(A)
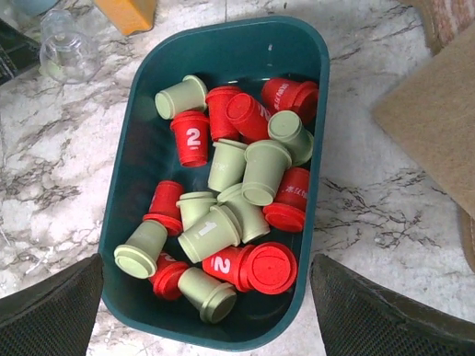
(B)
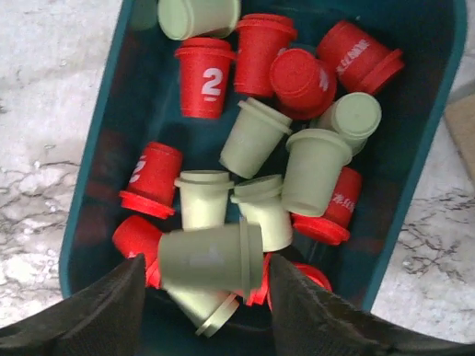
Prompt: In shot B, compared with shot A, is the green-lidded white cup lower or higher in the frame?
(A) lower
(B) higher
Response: B

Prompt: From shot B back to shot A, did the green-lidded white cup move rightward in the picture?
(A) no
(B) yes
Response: A

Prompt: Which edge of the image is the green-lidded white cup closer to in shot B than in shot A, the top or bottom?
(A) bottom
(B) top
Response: B

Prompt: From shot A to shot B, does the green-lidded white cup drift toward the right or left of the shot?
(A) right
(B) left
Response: A

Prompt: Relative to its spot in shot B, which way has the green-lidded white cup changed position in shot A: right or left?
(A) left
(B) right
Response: A

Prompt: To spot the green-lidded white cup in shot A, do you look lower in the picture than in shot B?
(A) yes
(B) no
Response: A

